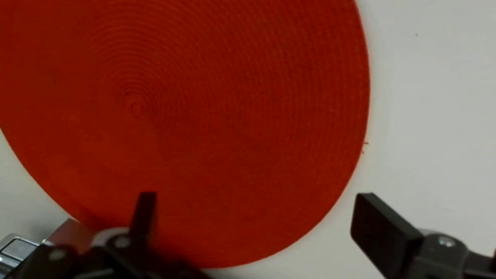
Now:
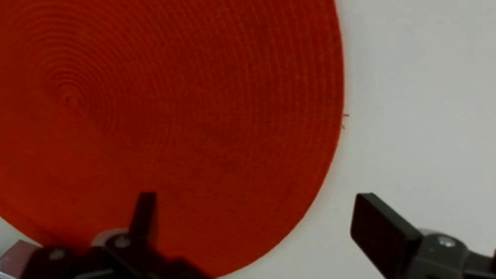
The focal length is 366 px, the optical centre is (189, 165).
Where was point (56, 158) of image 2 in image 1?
[113, 152]
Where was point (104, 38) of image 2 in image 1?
[173, 61]
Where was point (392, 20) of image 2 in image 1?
[412, 75]
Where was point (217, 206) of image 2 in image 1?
[248, 206]
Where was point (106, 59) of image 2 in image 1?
[172, 77]
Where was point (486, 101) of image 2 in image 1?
[477, 144]
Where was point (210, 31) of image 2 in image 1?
[264, 66]
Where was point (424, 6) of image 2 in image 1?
[437, 67]
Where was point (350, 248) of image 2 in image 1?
[357, 250]
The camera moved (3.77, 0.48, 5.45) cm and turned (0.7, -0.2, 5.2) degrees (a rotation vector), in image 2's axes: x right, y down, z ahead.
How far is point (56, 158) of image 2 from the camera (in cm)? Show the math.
Match in image 1: (113, 152)
Lens distortion: small
With the camera's turn undone = (113, 152) rotated by (-0.7, 0.2, -5.2) degrees = (114, 163)
Disparity in x = 114 − 56 = 58 px
Pixels from centre = 114 − 189 = -75 px
Depth = (focal length × move right − pixels from centre × move ahead) ÷ disparity = (366 × 3.77 − (-75) × 5.45) ÷ 58 = (1379.82 − (-408.75)) ÷ 58 = 1788.57 ÷ 58 = 30.8 cm
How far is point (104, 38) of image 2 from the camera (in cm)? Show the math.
Match in image 1: (173, 61)
Lens distortion: small
With the camera's turn undone = (173, 61) rotated by (-0.7, 0.2, -5.2) degrees = (165, 68)
Disparity in x = 165 − 104 = 61 px
Pixels from centre = 165 − 189 = -24 px
Depth = (focal length × move right − pixels from centre × move ahead) ÷ disparity = (366 × 3.77 − (-24) × 5.45) ÷ 61 = (1379.82 − (-130.8)) ÷ 61 = 1510.62 ÷ 61 = 24.8 cm
